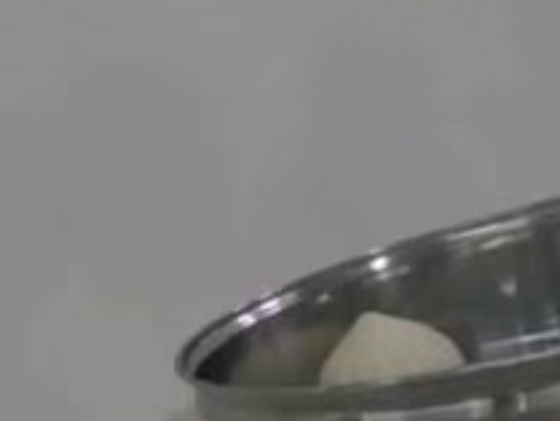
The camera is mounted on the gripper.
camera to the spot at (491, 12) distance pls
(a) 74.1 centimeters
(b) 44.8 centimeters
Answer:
(a) 74.1 centimeters
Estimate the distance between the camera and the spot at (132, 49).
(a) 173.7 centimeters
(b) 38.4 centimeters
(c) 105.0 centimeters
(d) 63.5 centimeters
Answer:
(d) 63.5 centimeters
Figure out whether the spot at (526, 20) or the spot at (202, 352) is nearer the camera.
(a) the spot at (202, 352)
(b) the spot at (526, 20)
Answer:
(a) the spot at (202, 352)
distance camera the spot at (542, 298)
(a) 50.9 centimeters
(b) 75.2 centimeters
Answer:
(a) 50.9 centimeters
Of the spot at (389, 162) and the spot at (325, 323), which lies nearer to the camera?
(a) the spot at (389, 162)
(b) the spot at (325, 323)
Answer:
(b) the spot at (325, 323)
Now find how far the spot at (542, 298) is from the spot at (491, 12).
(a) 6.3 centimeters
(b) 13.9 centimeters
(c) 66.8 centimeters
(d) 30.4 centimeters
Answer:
(d) 30.4 centimeters
